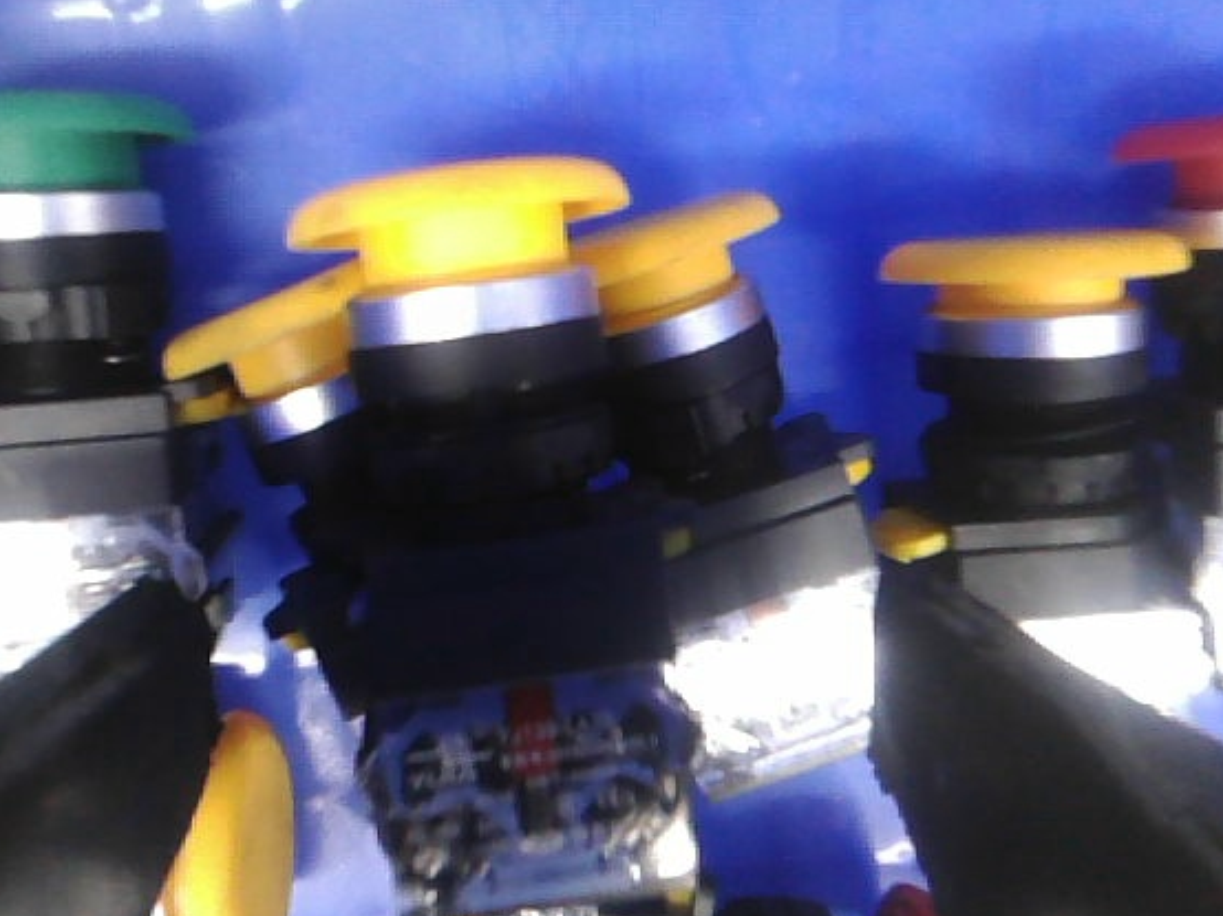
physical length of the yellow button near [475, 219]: 4 cm
